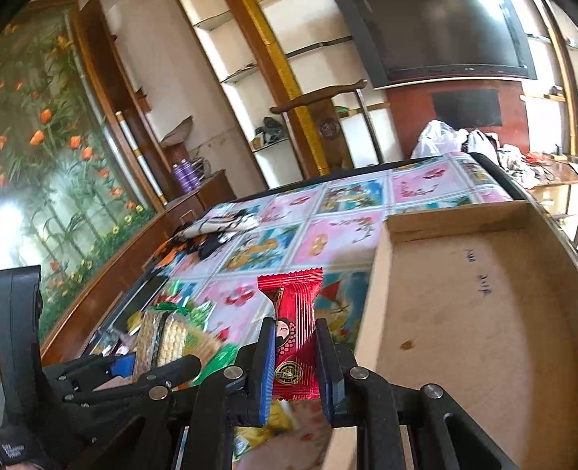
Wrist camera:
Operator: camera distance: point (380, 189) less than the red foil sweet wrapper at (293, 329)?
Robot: No.
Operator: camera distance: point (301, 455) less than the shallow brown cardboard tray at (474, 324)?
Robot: Yes.
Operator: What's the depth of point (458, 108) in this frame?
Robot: Its depth is about 113.2 cm.
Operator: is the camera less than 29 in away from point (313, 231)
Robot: Yes.
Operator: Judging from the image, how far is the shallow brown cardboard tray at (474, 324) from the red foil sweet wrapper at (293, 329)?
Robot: Looks like 16.8 cm.
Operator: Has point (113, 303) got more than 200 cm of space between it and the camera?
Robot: No.
